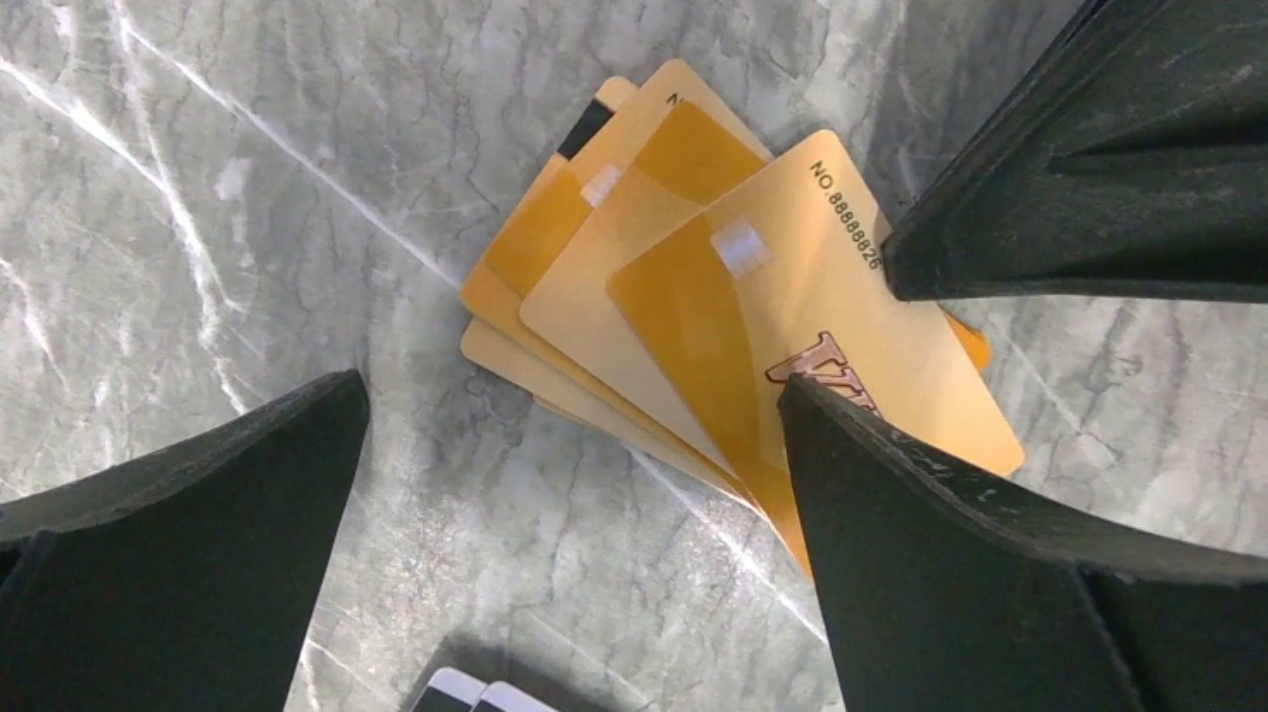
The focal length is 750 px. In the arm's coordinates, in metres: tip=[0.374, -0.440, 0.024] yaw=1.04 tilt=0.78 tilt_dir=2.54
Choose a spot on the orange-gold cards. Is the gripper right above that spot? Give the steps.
Orange-gold cards: pixel (597, 230)
Going straight down, the gripper lands at: (569, 386)
Gap right in the image ≈ 0.005 m
Gap up in the image ≈ 0.032 m
Image right, in the arm's axes = (cos(yaw), sin(yaw)) = (cos(1.04), sin(1.04)) = (0.506, 0.862)
Image up, in the arm's axes = (-sin(yaw), cos(yaw)) = (-0.862, 0.506)
Move = gap right × image right + gap up × image up = 0.005 × (0.506, 0.862) + 0.032 × (-0.862, 0.506) = (-0.025, 0.021) m
Target = tip + move = (0.374, -0.440) + (-0.025, 0.021) = (0.349, -0.419) m
Length of the move = √((-0.025)² + 0.021²) = 0.033 m
Lined up (within 0.02 m)? 0.033 ≥ 0.02, so no
